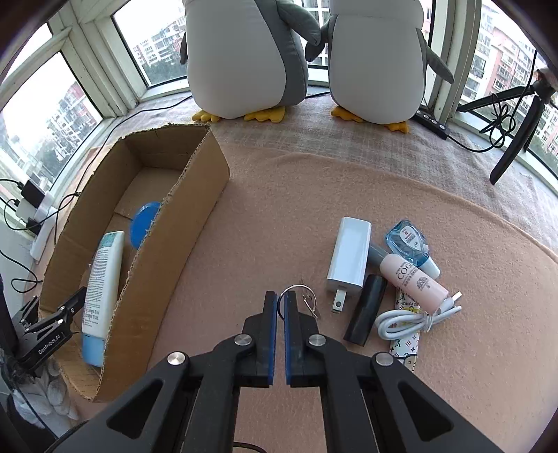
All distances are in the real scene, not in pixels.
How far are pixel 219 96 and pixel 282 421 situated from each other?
352 millimetres

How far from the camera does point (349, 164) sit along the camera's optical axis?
201 mm

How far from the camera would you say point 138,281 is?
12.1cm

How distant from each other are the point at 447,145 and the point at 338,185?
0.631ft

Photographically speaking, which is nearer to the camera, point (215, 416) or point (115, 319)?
point (215, 416)

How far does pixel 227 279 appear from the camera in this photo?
0.172m

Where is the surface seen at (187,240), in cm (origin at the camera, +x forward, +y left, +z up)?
(17.1, 7.9, 0.1)

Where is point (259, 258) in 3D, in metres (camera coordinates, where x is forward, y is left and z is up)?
(0.176, 0.017, -0.013)

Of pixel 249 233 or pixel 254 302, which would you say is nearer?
pixel 254 302

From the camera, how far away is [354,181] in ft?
0.636

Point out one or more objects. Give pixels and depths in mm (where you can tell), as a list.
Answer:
- white charger [351,256]: 131 mm
- black cylinder [366,308]: 134 mm
- blue correction-tape dispenser [408,242]: 145 mm
- coiled white cable [415,319]
- counter [279,209]: 192 mm
- key ring [296,300]

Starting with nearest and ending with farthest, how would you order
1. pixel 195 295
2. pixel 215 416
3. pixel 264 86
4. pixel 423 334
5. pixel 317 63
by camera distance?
pixel 215 416, pixel 423 334, pixel 195 295, pixel 264 86, pixel 317 63

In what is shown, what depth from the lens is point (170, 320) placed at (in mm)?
163

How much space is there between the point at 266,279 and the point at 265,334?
0.085 meters

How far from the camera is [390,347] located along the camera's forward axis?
0.421ft

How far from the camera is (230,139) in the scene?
0.249 meters

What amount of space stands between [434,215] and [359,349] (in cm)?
14.2

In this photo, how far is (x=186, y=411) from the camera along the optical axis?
50 millimetres
